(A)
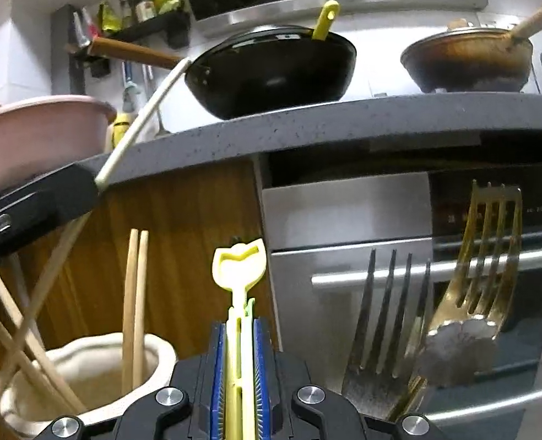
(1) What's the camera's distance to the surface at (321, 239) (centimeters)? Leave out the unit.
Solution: 39.5
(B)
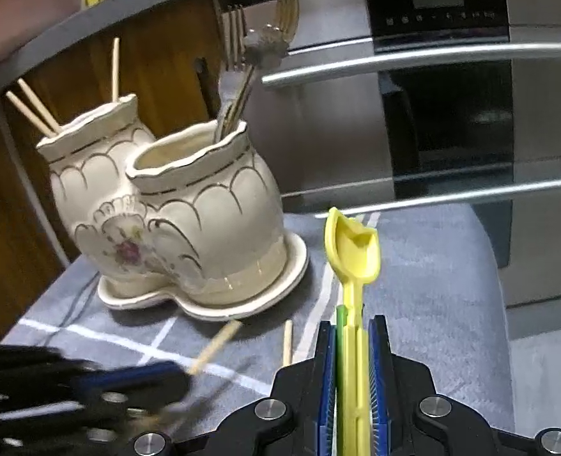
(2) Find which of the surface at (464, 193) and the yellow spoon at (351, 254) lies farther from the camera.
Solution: surface at (464, 193)
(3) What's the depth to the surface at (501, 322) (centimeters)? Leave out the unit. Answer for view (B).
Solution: 20.2
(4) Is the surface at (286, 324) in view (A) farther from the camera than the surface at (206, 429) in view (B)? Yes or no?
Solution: yes
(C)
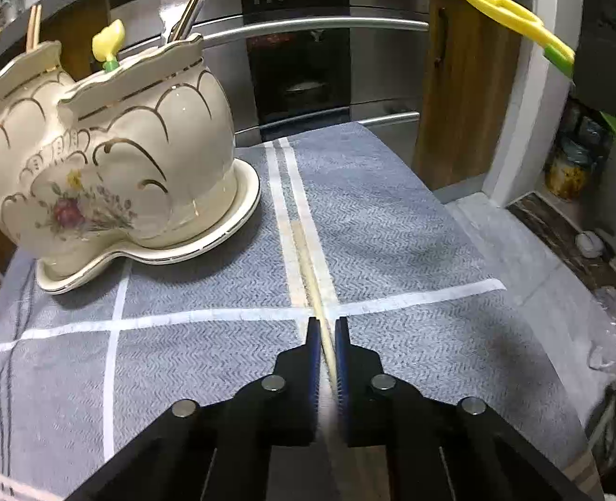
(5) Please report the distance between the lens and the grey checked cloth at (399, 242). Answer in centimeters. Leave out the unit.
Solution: 16.0
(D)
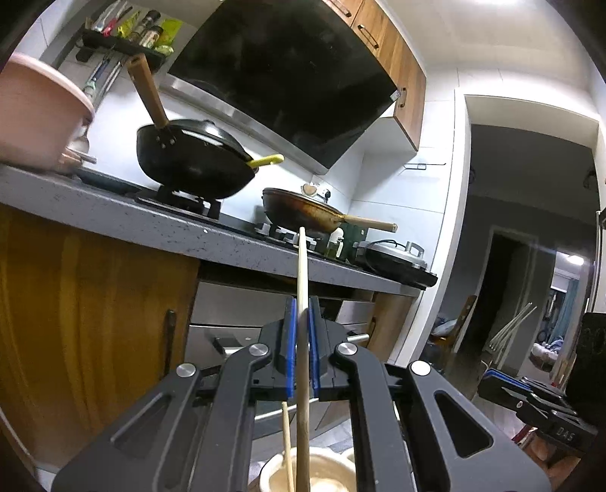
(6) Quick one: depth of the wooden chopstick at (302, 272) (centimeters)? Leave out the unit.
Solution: 14.7
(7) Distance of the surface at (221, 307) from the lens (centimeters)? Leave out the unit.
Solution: 36.8
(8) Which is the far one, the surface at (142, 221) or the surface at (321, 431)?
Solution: surface at (321, 431)
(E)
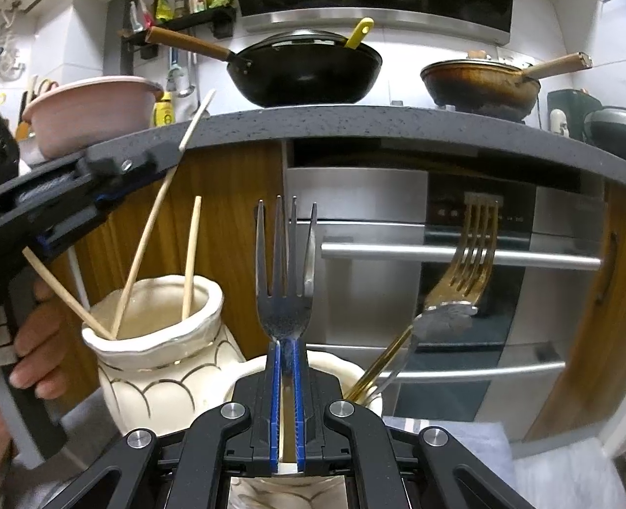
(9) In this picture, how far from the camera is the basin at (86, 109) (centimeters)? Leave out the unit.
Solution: 36.2
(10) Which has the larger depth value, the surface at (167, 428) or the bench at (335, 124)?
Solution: bench at (335, 124)
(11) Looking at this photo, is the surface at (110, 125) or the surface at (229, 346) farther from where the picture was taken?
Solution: surface at (110, 125)
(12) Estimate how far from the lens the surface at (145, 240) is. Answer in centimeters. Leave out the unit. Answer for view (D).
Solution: 24.1
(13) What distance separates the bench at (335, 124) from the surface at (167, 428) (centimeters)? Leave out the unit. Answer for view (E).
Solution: 36.2
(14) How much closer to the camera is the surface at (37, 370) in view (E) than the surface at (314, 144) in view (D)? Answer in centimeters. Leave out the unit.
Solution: 91.9
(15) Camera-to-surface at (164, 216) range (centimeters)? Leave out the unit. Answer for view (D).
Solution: 25.4
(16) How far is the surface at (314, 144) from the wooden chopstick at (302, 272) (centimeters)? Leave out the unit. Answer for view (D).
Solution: 100.8
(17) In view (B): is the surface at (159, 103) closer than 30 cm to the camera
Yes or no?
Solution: no
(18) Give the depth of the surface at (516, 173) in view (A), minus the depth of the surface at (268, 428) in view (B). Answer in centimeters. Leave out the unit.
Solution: 26.8
